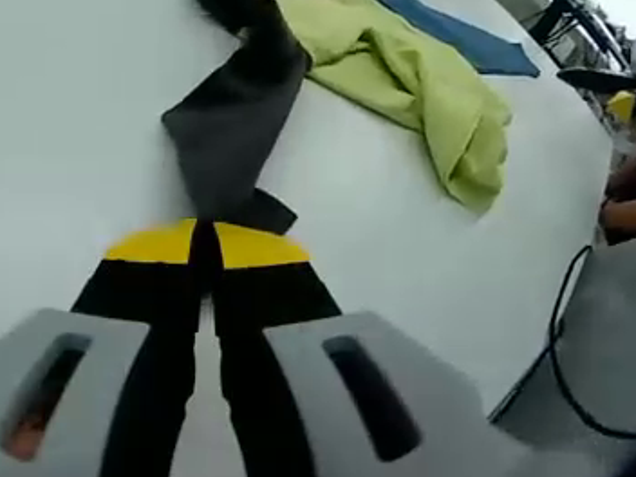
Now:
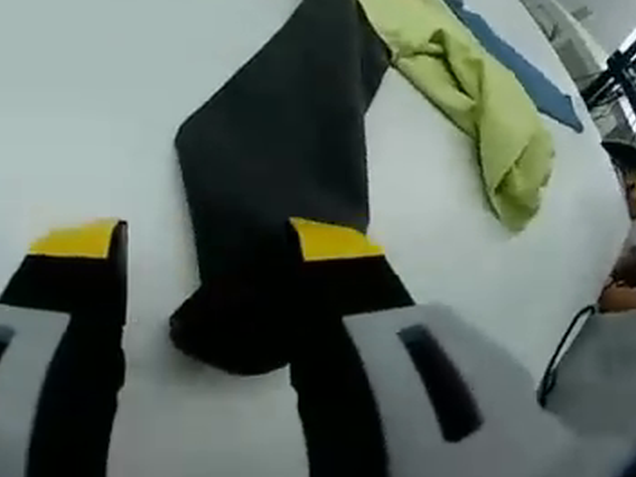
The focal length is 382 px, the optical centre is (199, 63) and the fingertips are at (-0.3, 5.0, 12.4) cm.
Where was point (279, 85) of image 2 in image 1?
[197, 132]
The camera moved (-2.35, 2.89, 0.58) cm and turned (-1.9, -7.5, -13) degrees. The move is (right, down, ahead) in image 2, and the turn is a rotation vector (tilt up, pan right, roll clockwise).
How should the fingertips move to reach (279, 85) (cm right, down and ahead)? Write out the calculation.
Match in image 1: (197, 132)
Lens distortion: small
Corrected for the turn = (197, 132) rotated by (1.9, 7.5, 13) degrees = (233, 123)
Parallax in x = 233 − 279 = -46 px
Pixels from centre = 233 − 199 = 34 px
Depth = (focal length × move right − pixels from centre × move ahead) / parallax = (382 × (-2.35) − 34 × 0.58) / (-46) = (-897.7 − 19.72) / (-46) = -917.42 / (-46) = 19.9 cm
Right of the camera = (x − centre x) × depth / focal length = (279 − 199) × 19.9 / 382 = 4.2 cm
Down from the camera = (y − centre y) × depth / focal length = (85 − 63) × 19.9 / 382 = 1.1 cm
Offset = (right, down, depth) − fingertips = (4.2, 1.1, 19.9) − (-0.3, 5.0, 12.4) = (4.5, -3.9, 7.5) cm
Would closing now pinch that exact spot? no
